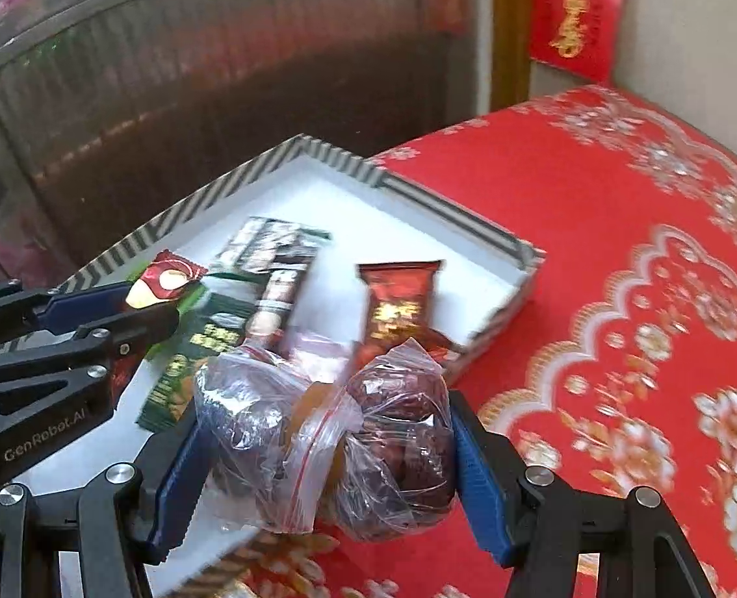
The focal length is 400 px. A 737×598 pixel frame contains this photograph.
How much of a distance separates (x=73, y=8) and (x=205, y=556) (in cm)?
48.8

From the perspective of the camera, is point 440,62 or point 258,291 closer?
point 258,291

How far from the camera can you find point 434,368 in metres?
0.110

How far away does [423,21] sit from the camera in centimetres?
51.3

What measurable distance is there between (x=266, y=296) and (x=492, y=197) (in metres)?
0.196

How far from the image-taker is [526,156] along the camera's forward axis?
1.125ft

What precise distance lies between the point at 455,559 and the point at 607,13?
0.695m

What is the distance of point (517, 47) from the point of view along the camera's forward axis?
1.892 feet

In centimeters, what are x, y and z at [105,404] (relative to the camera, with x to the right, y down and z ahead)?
(-8.4, 3.5, 10.6)

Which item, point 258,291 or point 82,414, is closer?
point 82,414

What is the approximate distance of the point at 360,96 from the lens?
54.7 centimetres

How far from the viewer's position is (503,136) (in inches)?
14.45

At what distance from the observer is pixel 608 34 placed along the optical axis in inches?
17.02

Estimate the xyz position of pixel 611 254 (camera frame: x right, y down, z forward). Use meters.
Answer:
(0.182, -0.032, 0.257)

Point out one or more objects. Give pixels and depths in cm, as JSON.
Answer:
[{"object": "red patterned cloth", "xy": [658, 331], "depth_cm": 21.2}, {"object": "dark railing", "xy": [203, 71], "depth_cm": 39.3}]

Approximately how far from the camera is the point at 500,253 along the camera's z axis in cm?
23.5

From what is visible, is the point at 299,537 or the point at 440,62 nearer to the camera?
the point at 299,537

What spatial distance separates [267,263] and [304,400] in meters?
0.154
